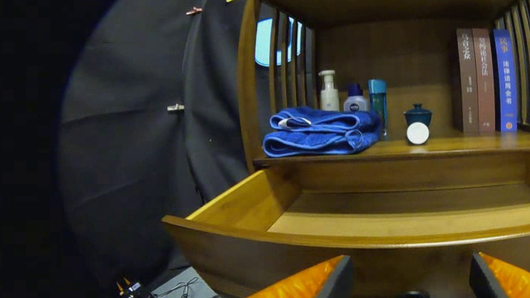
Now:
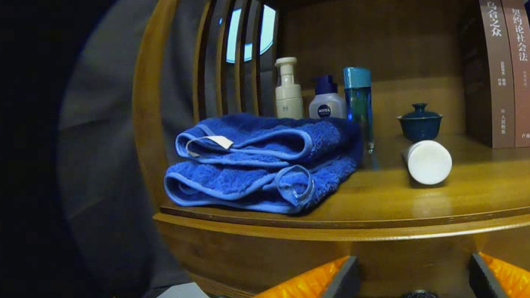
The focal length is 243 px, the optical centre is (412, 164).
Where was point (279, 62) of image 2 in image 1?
[322, 73]
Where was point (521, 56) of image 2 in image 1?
[483, 72]
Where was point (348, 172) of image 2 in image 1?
[374, 140]
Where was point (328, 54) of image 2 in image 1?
[353, 66]
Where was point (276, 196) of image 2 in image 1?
[342, 146]
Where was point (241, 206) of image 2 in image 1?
[319, 152]
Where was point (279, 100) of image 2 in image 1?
[323, 99]
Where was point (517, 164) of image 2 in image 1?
[472, 138]
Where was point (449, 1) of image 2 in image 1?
[442, 26]
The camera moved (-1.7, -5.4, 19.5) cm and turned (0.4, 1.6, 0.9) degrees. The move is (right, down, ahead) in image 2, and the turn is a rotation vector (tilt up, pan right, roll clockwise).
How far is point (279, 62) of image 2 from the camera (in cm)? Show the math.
Match in image 1: (322, 73)
Lens distortion: too large to triangulate
Estimated depth ~ 31.5 cm
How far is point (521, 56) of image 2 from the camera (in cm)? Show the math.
Match in image 1: (483, 72)
Lens distortion: too large to triangulate
Estimated depth ~ 28.8 cm
